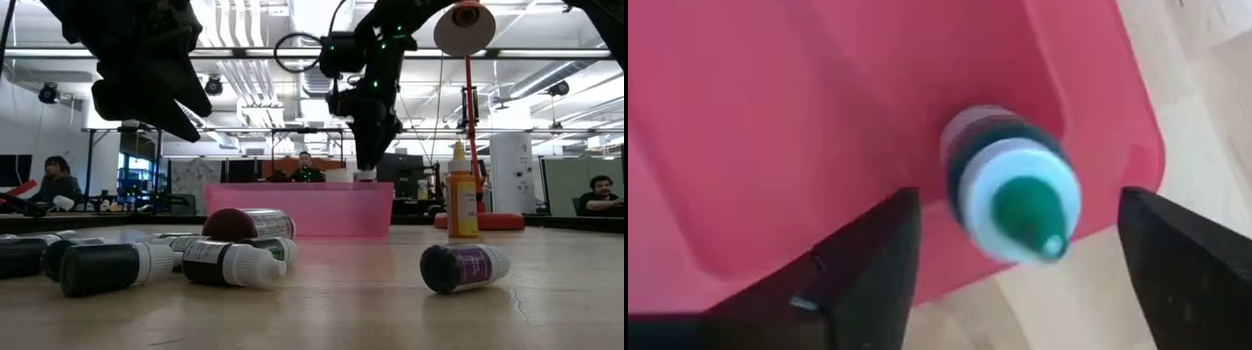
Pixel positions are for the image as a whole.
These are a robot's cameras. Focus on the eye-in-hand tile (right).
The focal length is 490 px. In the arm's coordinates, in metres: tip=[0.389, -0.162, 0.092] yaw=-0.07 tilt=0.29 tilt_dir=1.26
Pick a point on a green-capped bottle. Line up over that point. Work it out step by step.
Green-capped bottle: pixel (1010, 197)
Where the gripper would land: (1031, 215)
Offset right in the image ≈ -0.004 m
Offset up in the image ≈ 0.004 m
Image right, in the arm's axes = (cos(yaw), sin(yaw)) = (cos(-0.07), sin(-0.07)) = (0.998, -0.070)
Image up, in the arm's axes = (-sin(yaw), cos(yaw)) = (0.070, 0.998)
Move = offset right × image right + offset up × image up = -0.004 × (0.998, -0.070) + 0.004 × (0.070, 0.998) = (-0.004, 0.004) m
New position = tip + move = (0.389, -0.162) + (-0.004, 0.004) = (0.385, -0.158) m
Distance to move = √((-0.004)² + 0.004²) = 0.006 m
Already lined up (within 0.02 m)? 0.006 < 0.02, so yes
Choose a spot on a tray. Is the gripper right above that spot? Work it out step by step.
Tray: pixel (733, 59)
Where the gripper would land: (1031, 215)
Offset right in the image ≈ -0.105 m
Offset up in the image ≈ 0.042 m
Image right, in the arm's axes = (cos(yaw), sin(yaw)) = (cos(-0.07), sin(-0.07)) = (0.998, -0.070)
Image up, in the arm's axes = (-sin(yaw), cos(yaw)) = (0.070, 0.998)
Move = offset right × image right + offset up × image up = -0.105 × (0.998, -0.070) + 0.042 × (0.070, 0.998) = (-0.102, 0.049) m
New position = tip + move = (0.389, -0.162) + (-0.102, 0.049) = (0.287, -0.113) m
Distance to move = √((-0.102)² + 0.049²) = 0.113 m
Lined up (within 0.02 m)? 0.113 ≥ 0.02, so no
